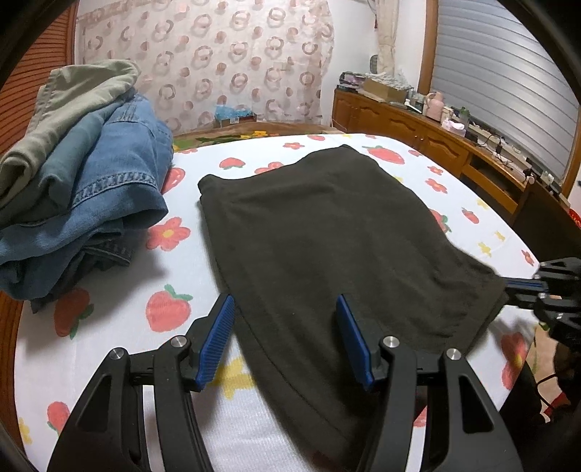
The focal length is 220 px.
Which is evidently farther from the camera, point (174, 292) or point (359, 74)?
point (359, 74)

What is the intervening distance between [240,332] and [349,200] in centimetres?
15.0

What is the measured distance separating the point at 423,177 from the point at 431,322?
27.3cm

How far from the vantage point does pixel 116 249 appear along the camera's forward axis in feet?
0.427

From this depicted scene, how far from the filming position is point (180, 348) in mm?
70

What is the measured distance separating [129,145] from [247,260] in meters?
0.121

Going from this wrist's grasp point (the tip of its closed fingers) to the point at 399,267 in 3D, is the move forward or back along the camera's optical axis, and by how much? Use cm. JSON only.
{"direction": "forward", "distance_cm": 2.1}

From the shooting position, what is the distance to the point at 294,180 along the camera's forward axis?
22.3 centimetres

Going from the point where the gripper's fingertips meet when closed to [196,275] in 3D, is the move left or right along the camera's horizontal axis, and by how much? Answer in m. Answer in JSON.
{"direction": "left", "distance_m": 0.063}

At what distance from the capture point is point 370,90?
141.3 centimetres

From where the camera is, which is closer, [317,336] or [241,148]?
[317,336]

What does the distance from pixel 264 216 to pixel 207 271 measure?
6.6 cm

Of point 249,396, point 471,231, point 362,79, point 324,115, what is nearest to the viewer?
point 249,396

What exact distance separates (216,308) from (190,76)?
74.66 inches

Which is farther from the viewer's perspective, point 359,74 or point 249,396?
point 359,74

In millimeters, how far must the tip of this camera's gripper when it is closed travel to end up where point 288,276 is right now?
21

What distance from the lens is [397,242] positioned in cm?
17.0

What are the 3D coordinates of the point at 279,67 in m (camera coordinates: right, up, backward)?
(-0.048, 1.475, -1.440)

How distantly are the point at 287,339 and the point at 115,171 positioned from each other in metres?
0.145

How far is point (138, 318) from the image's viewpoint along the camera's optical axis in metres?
0.119

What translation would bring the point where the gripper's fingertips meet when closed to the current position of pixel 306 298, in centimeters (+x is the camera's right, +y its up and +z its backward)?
(1.3, 0.2, -0.3)

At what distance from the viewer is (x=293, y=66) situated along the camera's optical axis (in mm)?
1461

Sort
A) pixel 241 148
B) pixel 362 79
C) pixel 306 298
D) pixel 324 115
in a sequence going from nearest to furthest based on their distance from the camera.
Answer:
pixel 306 298
pixel 241 148
pixel 362 79
pixel 324 115

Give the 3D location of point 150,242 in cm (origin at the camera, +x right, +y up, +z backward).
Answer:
(-11.6, 0.2, -16.8)

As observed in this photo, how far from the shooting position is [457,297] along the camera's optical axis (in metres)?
0.132

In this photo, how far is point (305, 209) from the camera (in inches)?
7.60

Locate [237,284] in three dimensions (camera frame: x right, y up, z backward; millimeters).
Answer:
(-30, -25, -138)
